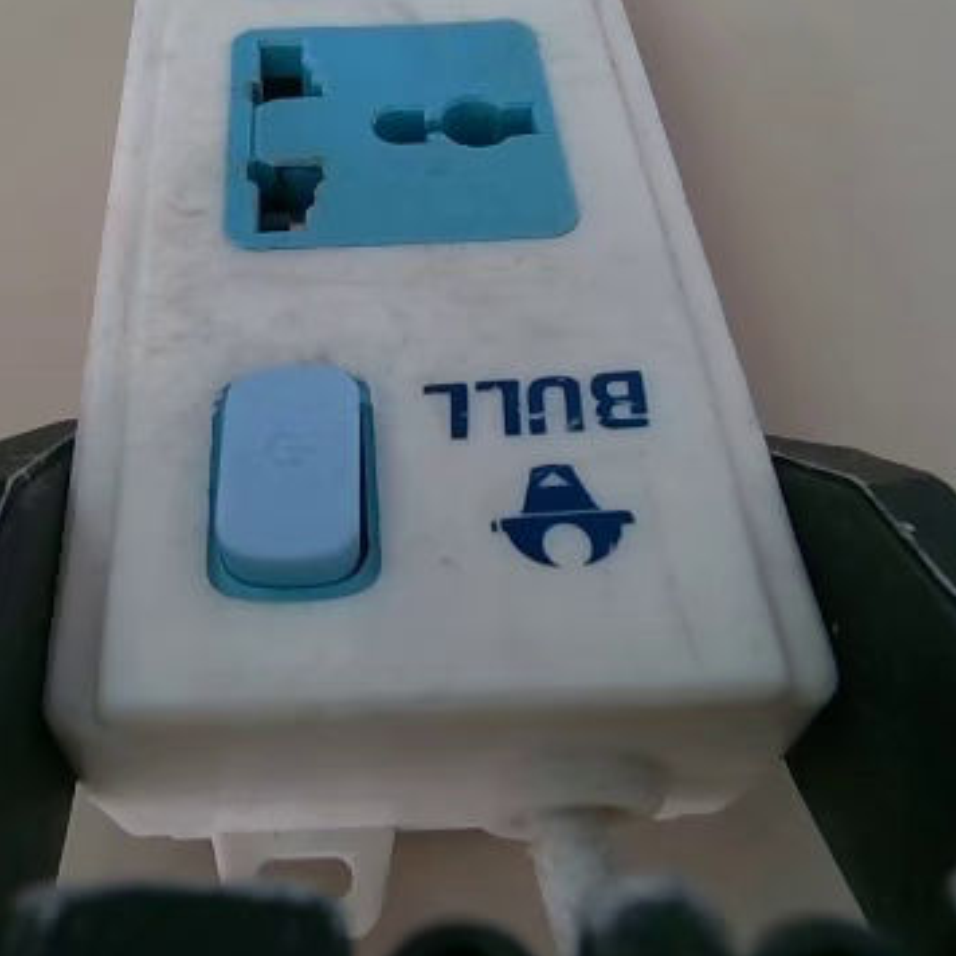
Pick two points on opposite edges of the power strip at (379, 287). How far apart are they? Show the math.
Physical size ≈ 5.7 cm
Edges: (86, 381), (680, 192)
Apparent size = √((680 − 86)² + (381 − 192)²) = 623 px
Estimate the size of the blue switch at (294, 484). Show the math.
Physical size ≈ 1.8 cm
Edges: (294, 366), (294, 600)
Apparent size = 600 − 366 = 234 px
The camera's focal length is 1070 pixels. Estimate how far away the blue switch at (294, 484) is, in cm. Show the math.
Distance from the camera = focal length × physical size ÷ apparent size = 1070 × 1.8 ÷ 234 = 8.2 cm
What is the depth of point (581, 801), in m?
0.079
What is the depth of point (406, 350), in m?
0.088
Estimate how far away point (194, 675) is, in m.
0.072
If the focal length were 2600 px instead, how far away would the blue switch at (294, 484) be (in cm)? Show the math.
Distance from the camera = focal length × physical size ÷ apparent size = 2600 × 1.8 ÷ 234 = 20.0 cm
